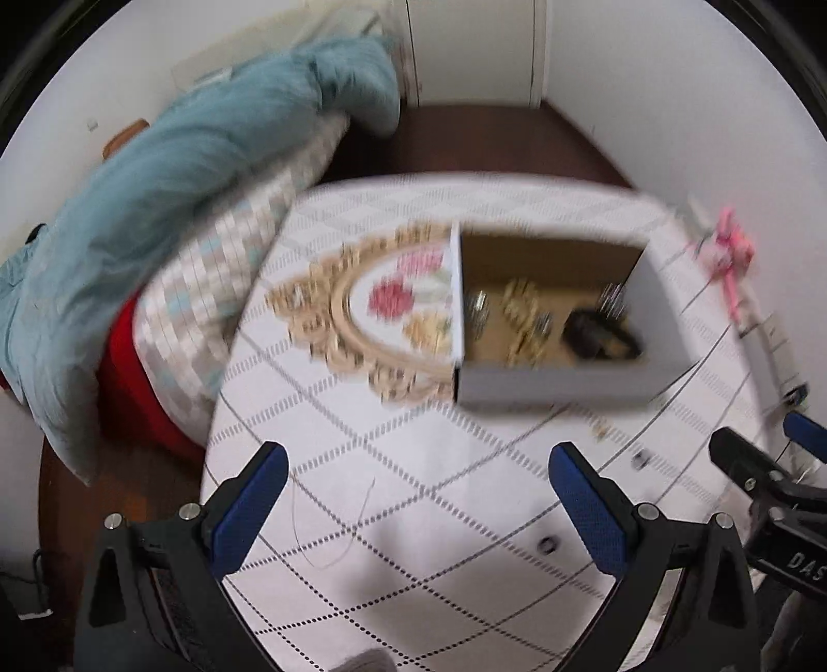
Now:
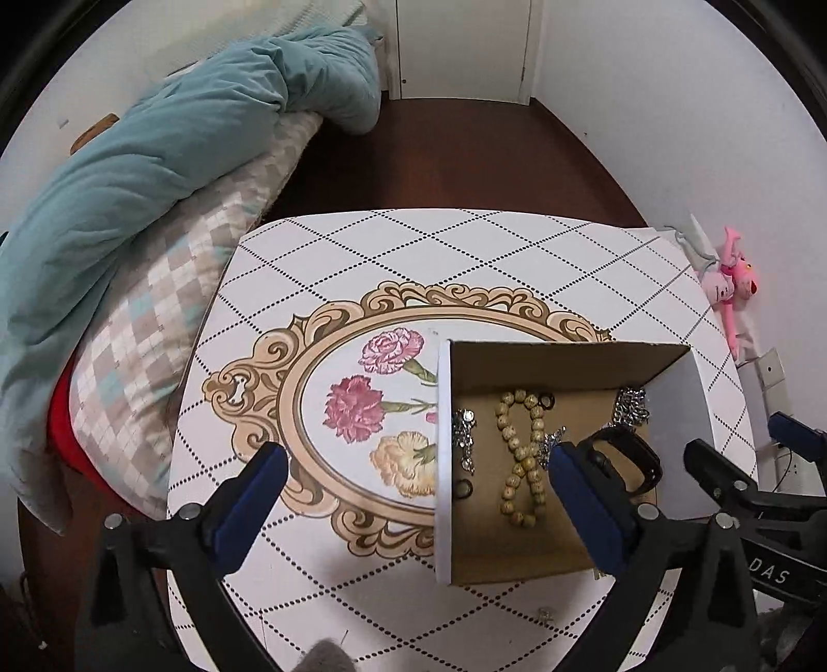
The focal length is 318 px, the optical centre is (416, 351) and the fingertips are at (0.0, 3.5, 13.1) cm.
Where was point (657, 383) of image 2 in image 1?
[634, 283]
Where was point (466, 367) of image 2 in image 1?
[474, 259]
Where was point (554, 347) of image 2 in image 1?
[541, 241]
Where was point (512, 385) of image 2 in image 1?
[512, 277]
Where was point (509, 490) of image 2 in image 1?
[511, 354]
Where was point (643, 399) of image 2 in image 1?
[621, 295]
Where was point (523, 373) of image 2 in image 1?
[520, 267]
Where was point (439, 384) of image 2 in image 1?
[452, 267]
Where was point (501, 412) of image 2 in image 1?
[503, 298]
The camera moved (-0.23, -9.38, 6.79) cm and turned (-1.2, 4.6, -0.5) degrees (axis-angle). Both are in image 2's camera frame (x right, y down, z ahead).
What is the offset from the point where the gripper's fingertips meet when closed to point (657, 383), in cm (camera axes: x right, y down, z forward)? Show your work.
In image 1: (634, 283)
Lens distortion: too large to triangulate
Depth ≈ 19.3 cm
Right of the camera ≈ 18.7 cm
Down from the camera ≈ 2.5 cm
From the fingertips = (right, down, depth) - fingertips = (18.7, 2.5, 19.3) - (0.0, 3.5, 13.1) = (18.7, -1.0, 6.2) cm
Between the fingers? no
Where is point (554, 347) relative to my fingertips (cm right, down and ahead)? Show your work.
In image 1: (541, 241)
Lens distortion: too large to triangulate
Depth ≈ 16.3 cm
Right of the camera ≈ 7.6 cm
Down from the camera ≈ -0.2 cm
From the fingertips = (right, down, depth) - fingertips = (7.6, -0.2, 16.3) - (0.0, 3.5, 13.1) = (7.6, -3.7, 3.2) cm
Between the fingers? no
